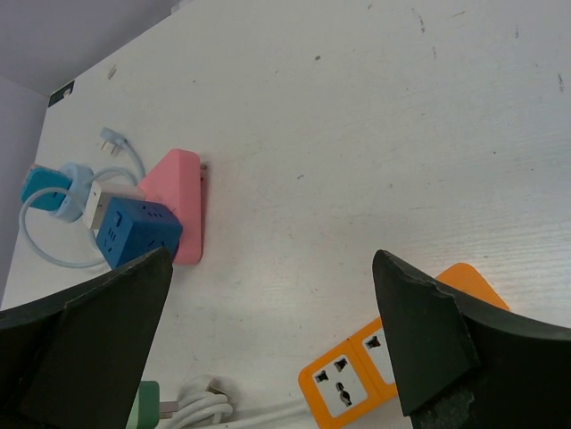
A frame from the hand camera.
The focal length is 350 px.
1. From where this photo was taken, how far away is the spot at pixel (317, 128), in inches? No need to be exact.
14 inches
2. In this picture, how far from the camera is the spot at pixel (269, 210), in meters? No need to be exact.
0.37 meters
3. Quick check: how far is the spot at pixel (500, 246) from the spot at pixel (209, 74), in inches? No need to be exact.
17 inches
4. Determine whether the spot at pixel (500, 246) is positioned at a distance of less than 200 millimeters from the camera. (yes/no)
no
